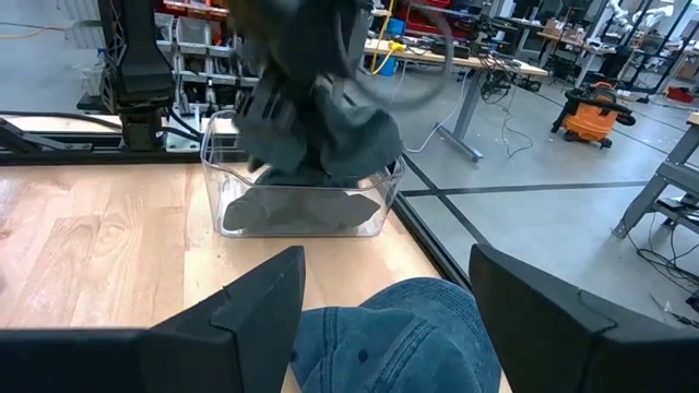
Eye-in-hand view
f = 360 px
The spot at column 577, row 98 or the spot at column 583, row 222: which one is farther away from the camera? spot at column 577, row 98
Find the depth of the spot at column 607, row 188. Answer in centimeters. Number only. 286
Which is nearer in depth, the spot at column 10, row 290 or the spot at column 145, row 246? spot at column 10, row 290
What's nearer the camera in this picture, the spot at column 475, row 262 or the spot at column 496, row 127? spot at column 475, row 262
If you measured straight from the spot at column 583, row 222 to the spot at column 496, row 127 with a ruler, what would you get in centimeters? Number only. 160
